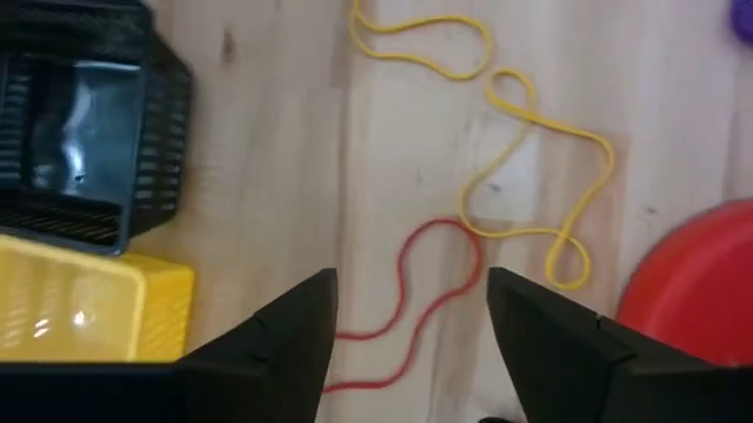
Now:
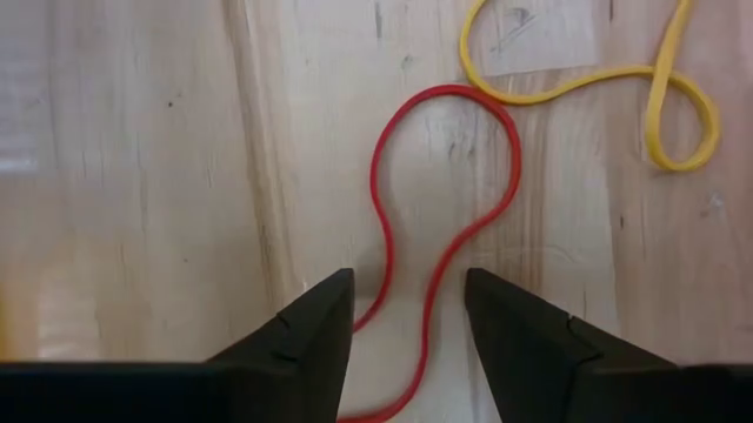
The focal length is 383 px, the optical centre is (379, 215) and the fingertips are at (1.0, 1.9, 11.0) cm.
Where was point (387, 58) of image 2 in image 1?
[420, 195]
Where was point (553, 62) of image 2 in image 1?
[508, 216]
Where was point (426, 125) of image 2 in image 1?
[434, 236]
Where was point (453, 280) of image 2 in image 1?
[435, 318]
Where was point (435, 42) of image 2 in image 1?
[446, 193]
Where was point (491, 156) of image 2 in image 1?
[465, 260]
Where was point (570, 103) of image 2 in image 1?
[512, 242]
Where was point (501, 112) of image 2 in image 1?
[474, 238]
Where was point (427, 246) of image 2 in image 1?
[423, 298]
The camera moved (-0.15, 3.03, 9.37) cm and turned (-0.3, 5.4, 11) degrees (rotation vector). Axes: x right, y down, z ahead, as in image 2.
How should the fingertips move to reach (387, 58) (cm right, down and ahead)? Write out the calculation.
Same point in image 1: (420, 195)
Lens distortion: small
Corrected for the turn = (420, 195) rotated by (0.3, -5.4, -11) degrees = (379, 189)
Parallax in y = 189 − 58 = 131 px
Pixels from centre = 189 − 215 = -26 px
Depth = (focal length × move down − pixels from centre × move ahead) / parallax = (383 × 3.03 − (-26) × 9.37) / 131 = (1160.49 − (-243.62)) / 131 = 1404.11 / 131 = 10.7 cm
Right of the camera = (x − centre x) × depth / focal length = (387 − 379) × 10.7 / 383 = 0.2 cm
Down from the camera = (y − centre y) × depth / focal length = (58 − 215) × 10.7 / 383 = -4.4 cm
From the fingertips = (right, down, depth) − fingertips = (0.2, -4.4, 10.7) − (1.0, 1.9, 11.0) = (-0.8, -6.3, -0.3) cm
Between the fingers? no
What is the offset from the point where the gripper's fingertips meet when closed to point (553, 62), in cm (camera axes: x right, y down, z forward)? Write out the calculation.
Same point in image 1: (508, 216)
Lens distortion: small
Corrected for the turn = (508, 216) rotated by (0.3, -5.4, -11) degrees = (467, 193)
Parallax in y = 193 − 62 = 131 px
Pixels from centre = 193 − 215 = -22 px
Depth = (focal length × move down − pixels from centre × move ahead) / parallax = (383 × 3.03 − (-22) × 9.37) / 131 = (1160.49 − (-206.14)) / 131 = 1366.63 / 131 = 10.4 cm
Right of the camera = (x − centre x) × depth / focal length = (553 − 379) × 10.4 / 383 = 4.7 cm
Down from the camera = (y − centre y) × depth / focal length = (62 − 215) × 10.4 / 383 = -4.2 cm
From the fingertips = (right, down, depth) − fingertips = (4.7, -4.2, 10.4) − (1.0, 1.9, 11.0) = (3.7, -6.1, -0.6) cm
Between the fingers? no
